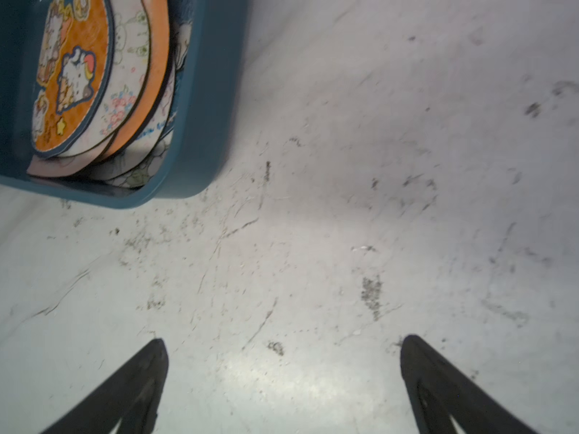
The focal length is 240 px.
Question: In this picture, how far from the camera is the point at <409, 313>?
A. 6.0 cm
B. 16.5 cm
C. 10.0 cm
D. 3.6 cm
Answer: B. 16.5 cm

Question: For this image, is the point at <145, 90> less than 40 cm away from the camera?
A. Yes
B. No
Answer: A. Yes

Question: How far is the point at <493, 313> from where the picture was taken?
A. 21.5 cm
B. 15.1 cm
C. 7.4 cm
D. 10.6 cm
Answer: B. 15.1 cm

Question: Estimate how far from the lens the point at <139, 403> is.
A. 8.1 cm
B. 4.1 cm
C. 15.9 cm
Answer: A. 8.1 cm

